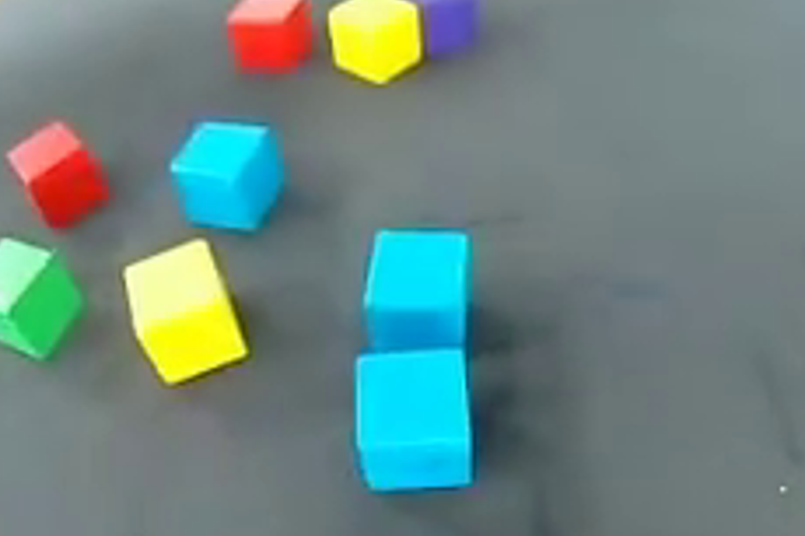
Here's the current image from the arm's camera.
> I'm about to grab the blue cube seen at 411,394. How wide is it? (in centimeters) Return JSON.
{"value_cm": 3.1}
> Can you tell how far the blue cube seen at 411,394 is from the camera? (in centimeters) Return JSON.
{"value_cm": 20.0}
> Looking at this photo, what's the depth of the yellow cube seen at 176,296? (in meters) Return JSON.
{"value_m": 0.222}
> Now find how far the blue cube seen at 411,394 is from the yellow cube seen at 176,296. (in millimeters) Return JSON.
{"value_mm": 84}
